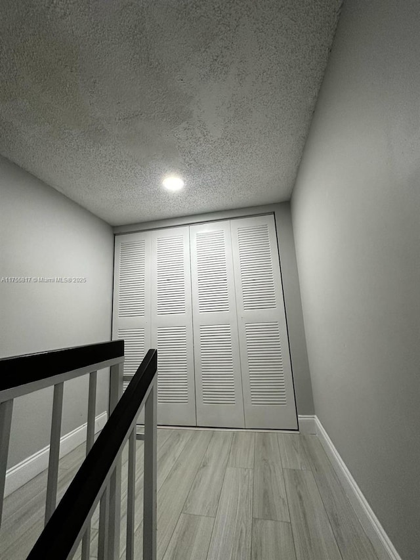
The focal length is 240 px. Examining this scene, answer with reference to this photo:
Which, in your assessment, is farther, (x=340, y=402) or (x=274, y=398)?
(x=274, y=398)

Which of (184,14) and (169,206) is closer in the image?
(184,14)

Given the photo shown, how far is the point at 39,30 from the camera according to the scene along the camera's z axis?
104 centimetres

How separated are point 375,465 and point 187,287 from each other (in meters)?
2.05

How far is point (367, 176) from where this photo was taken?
0.94 m

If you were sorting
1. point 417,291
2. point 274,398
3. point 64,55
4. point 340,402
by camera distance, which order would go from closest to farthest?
point 417,291 → point 64,55 → point 340,402 → point 274,398

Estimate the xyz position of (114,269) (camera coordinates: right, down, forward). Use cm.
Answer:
(-117, -13, 299)

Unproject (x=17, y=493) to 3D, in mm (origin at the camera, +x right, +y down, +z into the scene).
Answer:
(-1255, 1390, 1588)

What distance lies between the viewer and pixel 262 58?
1.19 meters

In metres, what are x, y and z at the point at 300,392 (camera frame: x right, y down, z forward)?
(0.85, 1.07, 2.30)

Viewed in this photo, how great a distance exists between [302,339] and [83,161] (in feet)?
8.01

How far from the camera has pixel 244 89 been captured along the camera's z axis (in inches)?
52.6

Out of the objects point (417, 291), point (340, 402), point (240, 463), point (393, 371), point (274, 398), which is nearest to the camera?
point (417, 291)

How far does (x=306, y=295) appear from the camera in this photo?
217 cm

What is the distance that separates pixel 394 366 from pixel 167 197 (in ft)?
7.24

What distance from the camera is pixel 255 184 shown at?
230 centimetres

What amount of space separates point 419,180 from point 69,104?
1.69 m

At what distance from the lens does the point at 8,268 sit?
175 centimetres

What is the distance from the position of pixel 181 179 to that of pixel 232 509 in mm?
2304

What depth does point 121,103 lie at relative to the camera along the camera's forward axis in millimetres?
1381

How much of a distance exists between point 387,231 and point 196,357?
2.11 m

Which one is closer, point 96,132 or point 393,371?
point 393,371

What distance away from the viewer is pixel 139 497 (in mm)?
1409
